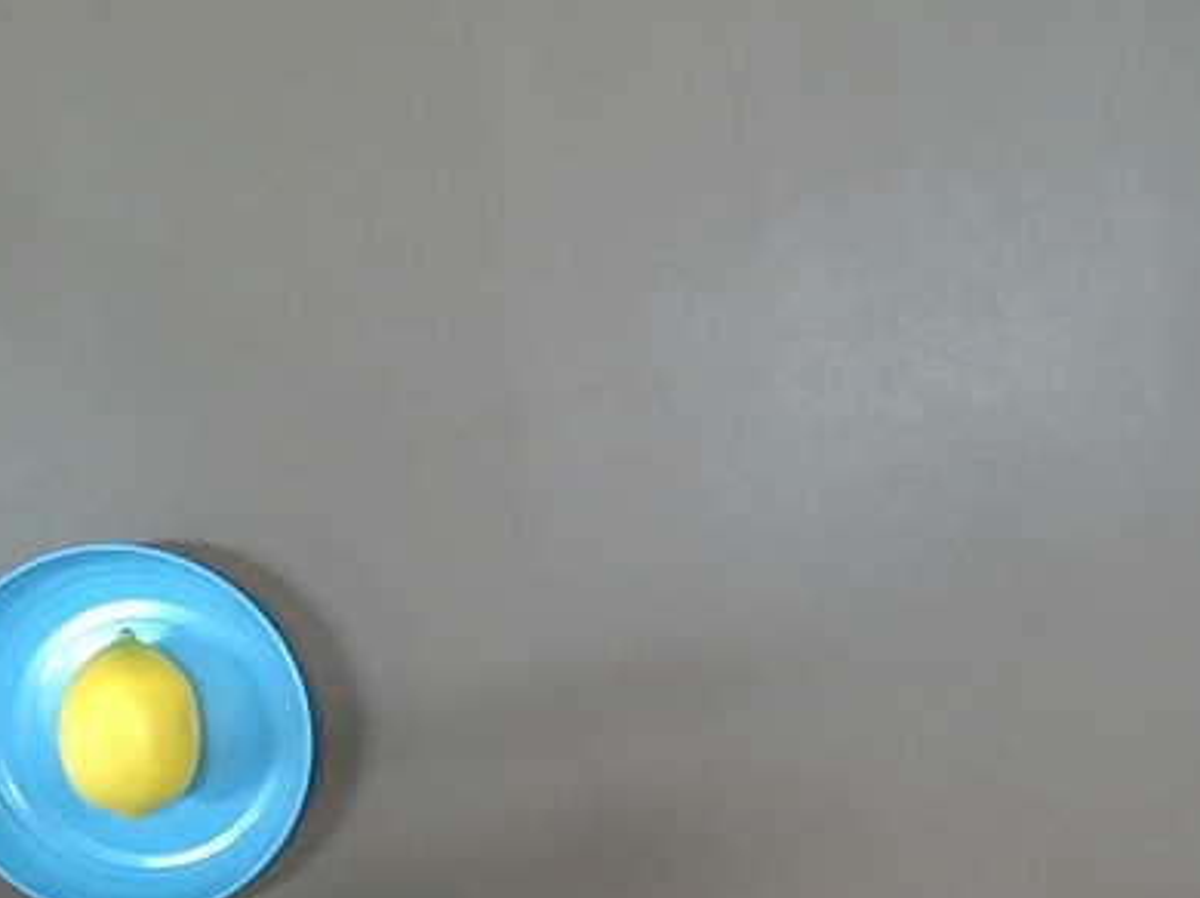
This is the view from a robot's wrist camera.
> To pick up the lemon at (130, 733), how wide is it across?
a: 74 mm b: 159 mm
a
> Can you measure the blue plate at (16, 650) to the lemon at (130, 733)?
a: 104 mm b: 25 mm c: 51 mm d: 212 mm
a
